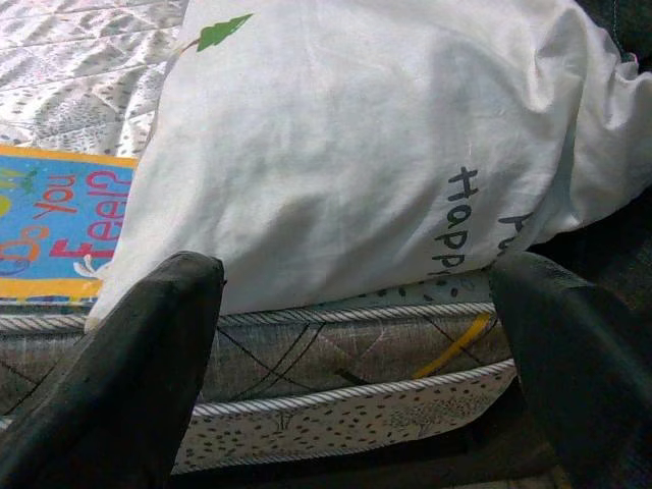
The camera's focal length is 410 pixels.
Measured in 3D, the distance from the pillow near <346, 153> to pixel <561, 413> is 179 millimeters.
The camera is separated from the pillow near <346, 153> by 231 millimeters.
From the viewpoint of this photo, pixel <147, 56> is 553 millimeters away.
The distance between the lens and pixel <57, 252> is 292 millimeters.
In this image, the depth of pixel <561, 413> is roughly 73 millimeters.
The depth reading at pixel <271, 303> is 253 millimeters.
